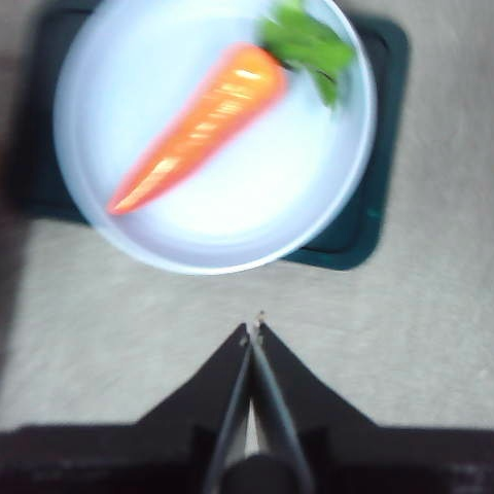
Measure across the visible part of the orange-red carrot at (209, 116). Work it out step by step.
Real size ≈ 13.5 cm
Edge pixels: (113, 213), (271, 55)
Size in the image = √((271 − 113)² + (213 − 55)²) = 223 px
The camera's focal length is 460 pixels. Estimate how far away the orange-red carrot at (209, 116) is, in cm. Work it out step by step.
Distance = focal length × real size / size in the image = 460 × 13.5 / 223 = 27.8 cm
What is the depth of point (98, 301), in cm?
32.4
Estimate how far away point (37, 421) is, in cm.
32.9
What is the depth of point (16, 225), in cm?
33.8
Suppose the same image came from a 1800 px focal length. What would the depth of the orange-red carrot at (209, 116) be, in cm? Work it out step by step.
Distance = focal length × real size / size in the image = 1800 × 13.5 / 223 = 109.0 cm
